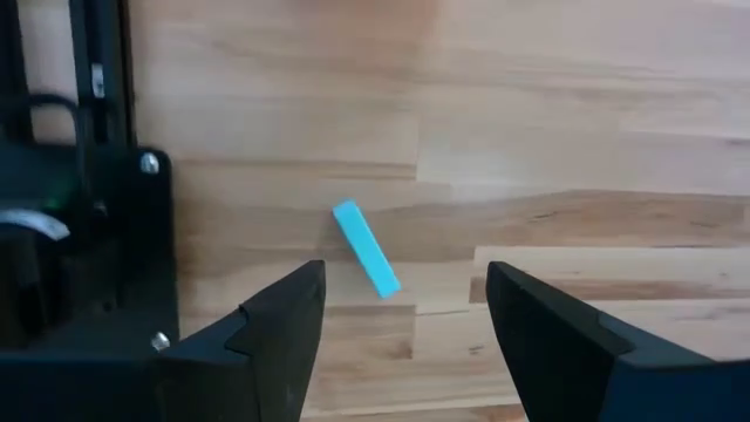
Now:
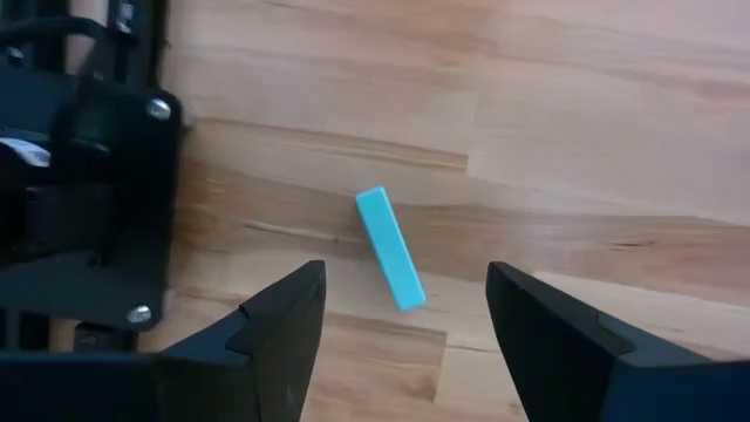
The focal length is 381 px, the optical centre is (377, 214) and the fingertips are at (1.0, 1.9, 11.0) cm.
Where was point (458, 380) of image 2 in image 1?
[429, 339]
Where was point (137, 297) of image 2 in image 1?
[155, 327]
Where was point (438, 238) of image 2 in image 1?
[403, 233]
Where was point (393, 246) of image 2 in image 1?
[368, 246]
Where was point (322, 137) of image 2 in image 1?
[294, 165]
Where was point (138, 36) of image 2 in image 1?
[113, 100]
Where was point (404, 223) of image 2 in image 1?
[374, 226]
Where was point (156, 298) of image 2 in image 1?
[173, 326]
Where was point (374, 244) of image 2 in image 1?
[353, 246]
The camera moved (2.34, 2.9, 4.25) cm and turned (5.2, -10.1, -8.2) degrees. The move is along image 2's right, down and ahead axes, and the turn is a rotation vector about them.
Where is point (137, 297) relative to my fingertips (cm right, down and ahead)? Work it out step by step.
In image 1: (155, 327)
Lens distortion: small
With the camera's turn undone = (155, 327) rotated by (-5.2, 10.1, 8.2) degrees = (218, 328)
Shift in x = 218 - 137 = 81 px
Pixels from centre = 218 - 377 = -159 px
Depth = (focal length * move right - pixels from centre * move ahead) / shift = (381 * 2.34 - (-159) * 4.25) / 81 = (891.54 - (-675.75)) / 81 = 1567.29 / 81 = 19.3 cm
Right of the camera ~ -12.3 cm
Down from the camera ~ 4.3 cm
From the fingertips = (right, down, depth) - fingertips = (-12.3, 4.3, 19.3) - (1.0, 1.9, 11.0) = (-13.3, 2.4, 8.3) cm
Would the fingertips close on that exact spot? no
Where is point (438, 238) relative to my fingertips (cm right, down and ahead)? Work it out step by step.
In image 1: (403, 233)
Lens distortion: small
With the camera's turn undone = (403, 233) rotated by (-5.2, 10.1, 8.2) degrees = (467, 277)
Shift in y = 277 - 238 = 39 px
Pixels from centre = 277 - 214 = 63 px
Depth = (focal length * move down - pixels from centre * move ahead) / shift = (381 * 2.9 - 63 * 4.25) / 39 = (1104.9 - 267.75) / 39 = 837.15 / 39 = 21.5 cm
Right of the camera = (x - centre x) * depth / focal length = (438 - 377) * 21.5 / 381 = 3.4 cm
Down from the camera = (y - centre y) * depth / focal length = (238 - 214) * 21.5 / 381 = 1.4 cm
From the fingertips = (right, down, depth) - fingertips = (3.4, 1.4, 21.5) - (1.0, 1.9, 11.0) = (2.4, -0.5, 10.5) cm
Would the fingertips close on that exact spot? no
